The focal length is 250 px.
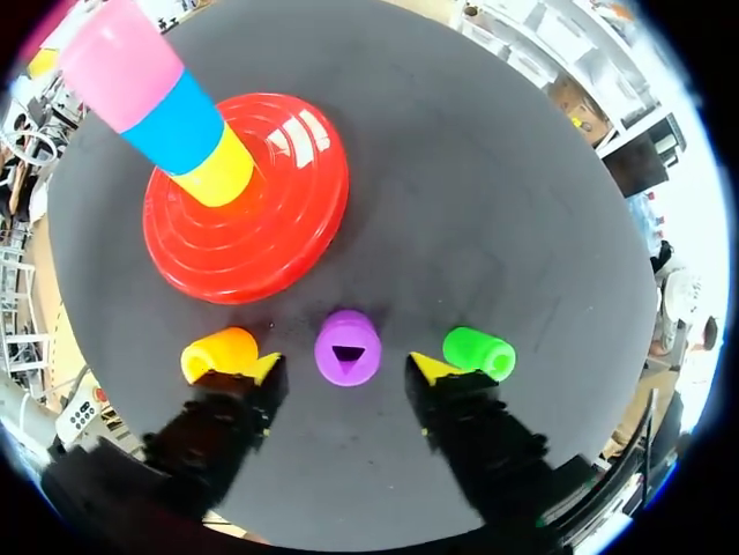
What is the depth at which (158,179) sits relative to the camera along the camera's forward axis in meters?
0.141

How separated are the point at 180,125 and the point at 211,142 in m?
0.024

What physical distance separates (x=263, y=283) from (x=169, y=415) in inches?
6.66

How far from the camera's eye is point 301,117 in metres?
0.149

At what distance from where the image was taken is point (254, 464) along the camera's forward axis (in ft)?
0.472

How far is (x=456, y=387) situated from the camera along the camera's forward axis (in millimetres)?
72

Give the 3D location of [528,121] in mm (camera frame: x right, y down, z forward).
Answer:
(196, -167, 185)

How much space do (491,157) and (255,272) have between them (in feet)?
0.691

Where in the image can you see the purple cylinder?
[348,348]

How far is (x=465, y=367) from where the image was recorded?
0.127 meters

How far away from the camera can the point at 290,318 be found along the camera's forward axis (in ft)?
0.517

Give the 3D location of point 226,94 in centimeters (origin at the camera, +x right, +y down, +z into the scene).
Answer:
(-13.0, -17.9, 17.5)

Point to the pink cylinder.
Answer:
(117, 64)

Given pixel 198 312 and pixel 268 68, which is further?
pixel 268 68

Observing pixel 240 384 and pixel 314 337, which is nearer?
pixel 240 384

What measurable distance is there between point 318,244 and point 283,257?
23 millimetres

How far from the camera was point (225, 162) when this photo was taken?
0.364 feet

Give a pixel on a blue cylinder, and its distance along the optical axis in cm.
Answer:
[174,121], 6.5 cm

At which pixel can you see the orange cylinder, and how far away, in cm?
(221, 353), 11.3 cm

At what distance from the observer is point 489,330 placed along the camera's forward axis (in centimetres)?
16.1

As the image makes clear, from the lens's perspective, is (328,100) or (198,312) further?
(328,100)

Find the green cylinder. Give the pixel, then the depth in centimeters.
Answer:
(479, 353), 11.5 centimeters

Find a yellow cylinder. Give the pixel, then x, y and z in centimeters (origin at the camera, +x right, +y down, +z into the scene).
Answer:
(221,174), at (-7.4, -5.3, 11.4)
